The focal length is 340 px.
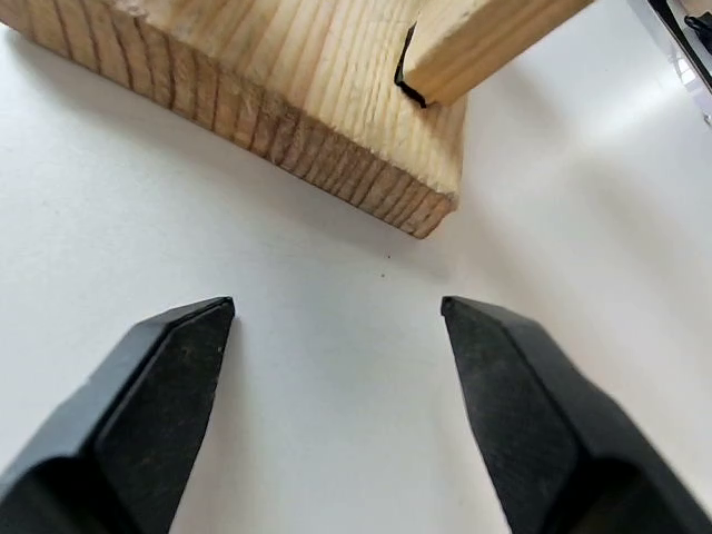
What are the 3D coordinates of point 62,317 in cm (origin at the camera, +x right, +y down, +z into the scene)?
(-6.9, 0.8, 8.1)

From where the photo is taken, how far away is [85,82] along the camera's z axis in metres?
0.10

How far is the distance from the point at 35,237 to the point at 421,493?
12.7 centimetres

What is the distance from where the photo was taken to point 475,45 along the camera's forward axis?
4.15 inches

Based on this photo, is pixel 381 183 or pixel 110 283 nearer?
pixel 110 283

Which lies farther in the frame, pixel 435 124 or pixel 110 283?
pixel 435 124

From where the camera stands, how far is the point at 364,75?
4.47 inches

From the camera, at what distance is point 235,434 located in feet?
0.29

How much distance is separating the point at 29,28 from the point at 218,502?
13.3cm

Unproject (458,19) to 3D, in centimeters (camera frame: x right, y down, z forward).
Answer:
(3.3, -8.1, 10.3)

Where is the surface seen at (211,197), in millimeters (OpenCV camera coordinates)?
(-42, -27, 104)

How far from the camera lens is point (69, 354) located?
0.261 feet

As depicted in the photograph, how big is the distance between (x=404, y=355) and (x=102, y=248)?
9.5cm

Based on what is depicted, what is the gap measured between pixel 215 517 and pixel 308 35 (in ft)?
0.45

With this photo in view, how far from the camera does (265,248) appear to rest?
0.353 ft

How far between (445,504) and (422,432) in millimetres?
22

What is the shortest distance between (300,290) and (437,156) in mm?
68

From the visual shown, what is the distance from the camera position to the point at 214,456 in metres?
0.09

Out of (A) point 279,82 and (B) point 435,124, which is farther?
(B) point 435,124

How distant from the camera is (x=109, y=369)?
60mm

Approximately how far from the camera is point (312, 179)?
121mm
